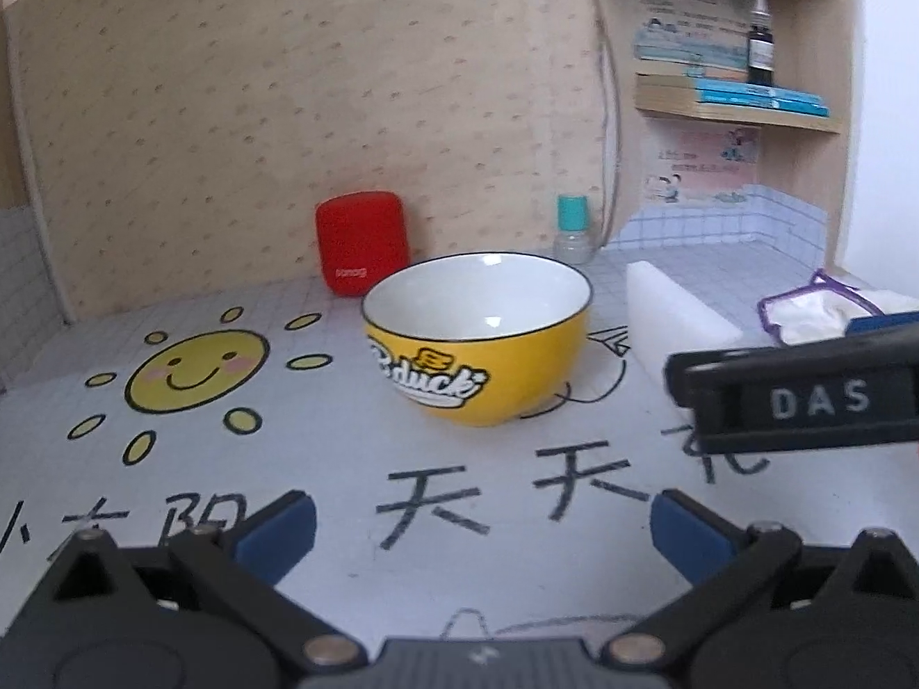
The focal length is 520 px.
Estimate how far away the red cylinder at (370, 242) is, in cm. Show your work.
True size ≈ 7.5 cm
Opposite edges: (318, 250), (407, 237)
Size in the image = √((407 - 318)² + (250 - 237)²) = 90 px
Depth = focal length · true size / size in the image = 520 · 7.5 / 90 = 43.3 cm
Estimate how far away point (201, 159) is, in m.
0.39
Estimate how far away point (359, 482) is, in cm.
23.1
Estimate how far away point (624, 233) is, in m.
0.48
